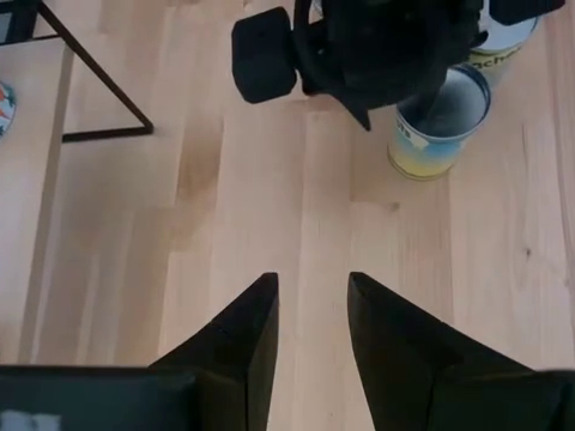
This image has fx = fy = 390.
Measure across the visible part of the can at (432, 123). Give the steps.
Physical size ≈ 10.5 cm
Endpoints: (400, 170), (472, 67)
Apparent size = √((472 − 400)² + (170 − 67)²) = 126 px
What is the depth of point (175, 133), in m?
0.445
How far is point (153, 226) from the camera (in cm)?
42.4
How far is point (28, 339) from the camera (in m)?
0.268
